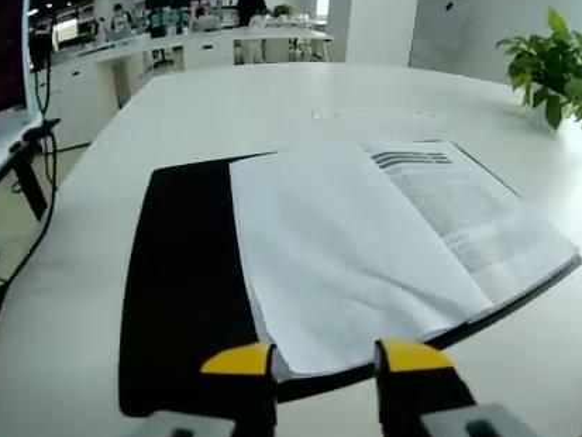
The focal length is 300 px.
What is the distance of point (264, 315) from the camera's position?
0.216 meters

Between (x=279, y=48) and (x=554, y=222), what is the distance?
502.4cm

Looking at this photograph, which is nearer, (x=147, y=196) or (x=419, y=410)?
(x=419, y=410)

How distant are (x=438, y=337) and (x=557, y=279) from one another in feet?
0.577

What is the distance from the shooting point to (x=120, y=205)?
326 mm

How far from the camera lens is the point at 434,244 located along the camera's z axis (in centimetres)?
25.8

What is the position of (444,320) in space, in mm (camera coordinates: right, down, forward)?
(116, 81, 197)

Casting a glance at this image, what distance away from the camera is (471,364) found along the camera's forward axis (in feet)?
0.567

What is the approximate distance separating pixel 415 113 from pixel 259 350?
2.024 feet

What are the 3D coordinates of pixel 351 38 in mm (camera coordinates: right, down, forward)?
(534, -1706, 2402)

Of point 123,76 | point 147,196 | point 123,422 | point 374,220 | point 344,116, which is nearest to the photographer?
point 123,422

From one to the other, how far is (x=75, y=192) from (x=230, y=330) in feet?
1.091

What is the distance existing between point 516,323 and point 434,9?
379.4 centimetres

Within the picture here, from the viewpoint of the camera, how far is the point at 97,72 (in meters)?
1.834

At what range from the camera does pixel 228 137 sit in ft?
1.510

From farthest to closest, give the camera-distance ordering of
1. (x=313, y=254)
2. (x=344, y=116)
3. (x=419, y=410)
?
(x=344, y=116) > (x=313, y=254) > (x=419, y=410)

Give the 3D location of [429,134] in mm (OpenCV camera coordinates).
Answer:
(251, -155, 487)

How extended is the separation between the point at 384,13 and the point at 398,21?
19.1 cm

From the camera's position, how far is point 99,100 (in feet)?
6.509

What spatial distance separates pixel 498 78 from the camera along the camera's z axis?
2093 mm

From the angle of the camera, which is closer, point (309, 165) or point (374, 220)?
point (374, 220)

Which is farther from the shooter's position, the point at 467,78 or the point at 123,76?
the point at 123,76

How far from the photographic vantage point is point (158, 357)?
18.7 cm
